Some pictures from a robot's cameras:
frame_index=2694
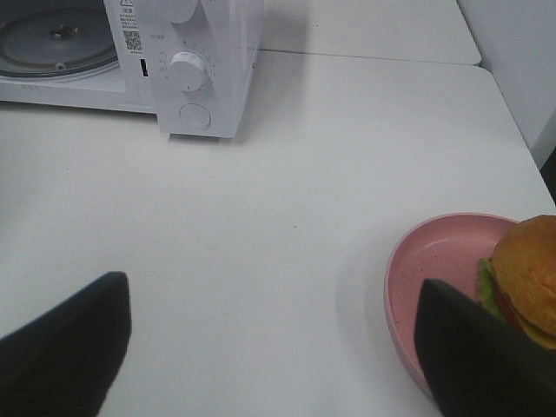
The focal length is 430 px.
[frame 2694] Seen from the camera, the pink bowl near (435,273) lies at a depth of 390 millimeters.
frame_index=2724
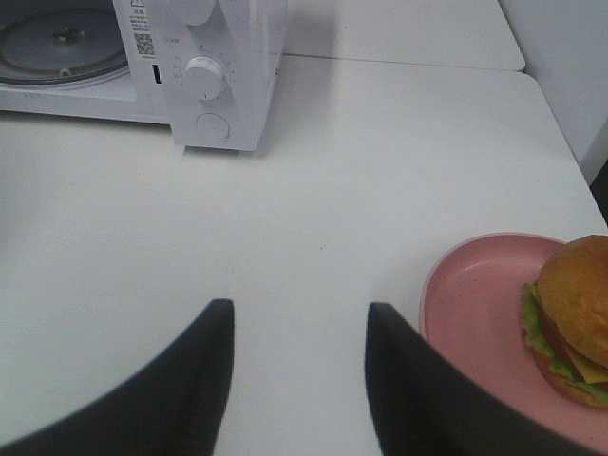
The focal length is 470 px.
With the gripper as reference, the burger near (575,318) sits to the right.
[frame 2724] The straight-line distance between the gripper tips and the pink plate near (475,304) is 306 millimeters.
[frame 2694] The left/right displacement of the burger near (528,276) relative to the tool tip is 169 millimeters right.
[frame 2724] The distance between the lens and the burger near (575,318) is 299 millimeters.
